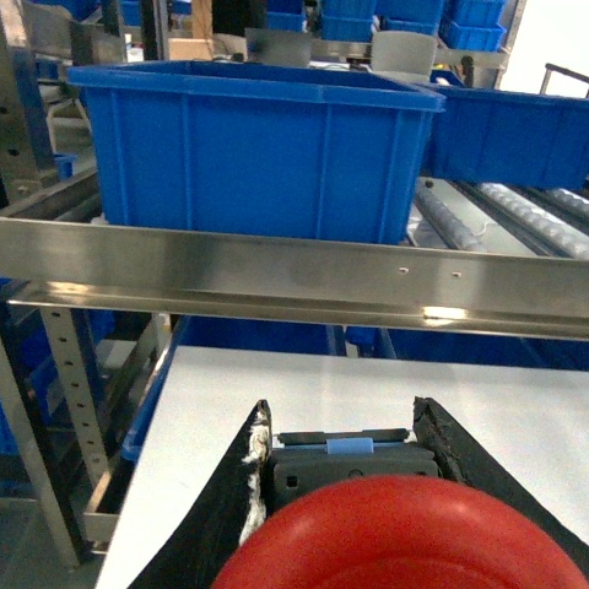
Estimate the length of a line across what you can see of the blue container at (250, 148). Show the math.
True size ~ 31.4 cm
Endpoints: (95, 137), (420, 161)
Apparent size = sqrt((420 - 95)**2 + (161 - 137)**2) = 326 px
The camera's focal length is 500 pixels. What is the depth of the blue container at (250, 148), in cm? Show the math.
Depth = focal length * true size / apparent size = 500 * 31.4 / 326 = 48.2 cm
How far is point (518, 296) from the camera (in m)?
0.55
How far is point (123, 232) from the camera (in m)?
0.50
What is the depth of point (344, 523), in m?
0.06
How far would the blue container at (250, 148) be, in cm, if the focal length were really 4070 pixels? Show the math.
Depth = focal length * true size / apparent size = 4070 * 31.4 / 326 = 392.0 cm
